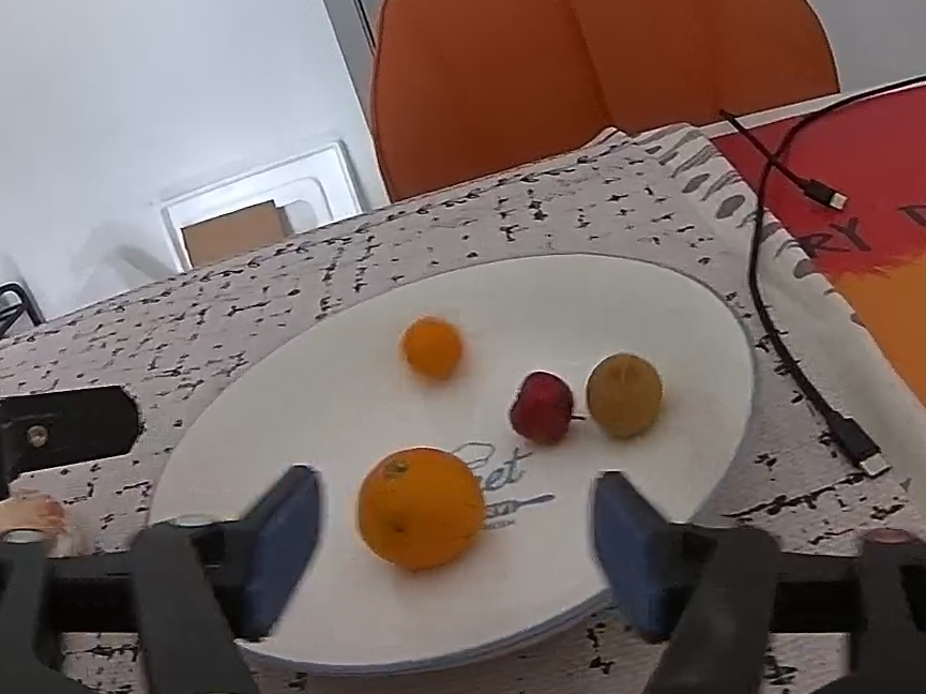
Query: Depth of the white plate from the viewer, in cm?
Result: The white plate sits about 26.9 centimetres away.
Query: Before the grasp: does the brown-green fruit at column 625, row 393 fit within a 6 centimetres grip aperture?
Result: yes
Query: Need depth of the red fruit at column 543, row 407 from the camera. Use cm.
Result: About 27.1 centimetres.
